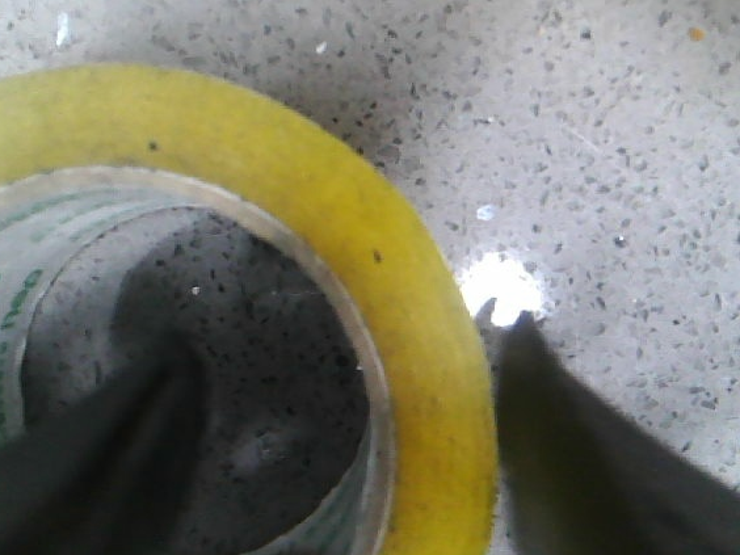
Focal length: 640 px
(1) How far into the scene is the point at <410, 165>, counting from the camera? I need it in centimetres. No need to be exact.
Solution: Its depth is about 14 cm.
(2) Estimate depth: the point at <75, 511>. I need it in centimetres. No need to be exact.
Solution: Looks like 8 cm.
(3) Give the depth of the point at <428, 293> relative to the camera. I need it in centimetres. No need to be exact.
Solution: That's 9 cm.
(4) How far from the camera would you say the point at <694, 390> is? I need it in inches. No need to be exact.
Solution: Maybe 6 in.
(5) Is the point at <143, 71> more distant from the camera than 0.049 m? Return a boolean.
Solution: true
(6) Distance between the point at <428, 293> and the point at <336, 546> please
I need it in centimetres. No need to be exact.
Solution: It's about 5 cm.
